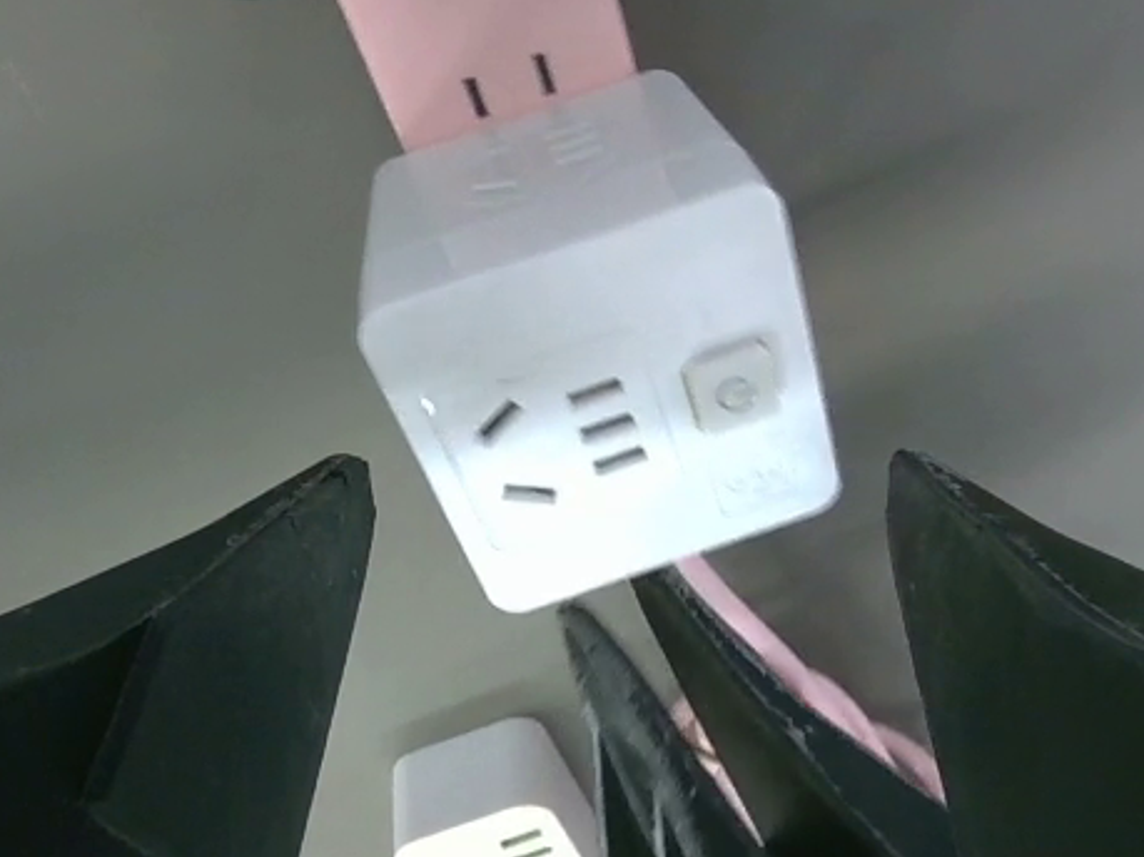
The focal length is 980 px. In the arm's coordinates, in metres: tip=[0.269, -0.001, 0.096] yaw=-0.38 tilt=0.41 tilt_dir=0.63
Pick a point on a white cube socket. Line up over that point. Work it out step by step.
White cube socket: pixel (586, 335)
Where the gripper would land: (624, 475)
Error right in the picture ≈ -0.005 m
Error up in the picture ≈ 0.026 m
Picture right, in the arm's axes = (cos(yaw), sin(yaw)) = (cos(-0.38), sin(-0.38)) = (0.929, -0.371)
Picture up, in the arm's axes = (-sin(yaw), cos(yaw)) = (0.371, 0.929)
Move = error right × picture right + error up × picture up = -0.005 × (0.929, -0.371) + 0.026 × (0.371, 0.929) = (0.005, 0.026) m
New position = tip + move = (0.269, -0.001) + (0.005, 0.026) = (0.274, 0.025) m
Length of the move = √(0.005² + 0.026²) = 0.026 m
Lined up already (within 0.02 m)? 0.026 ≥ 0.02, so no
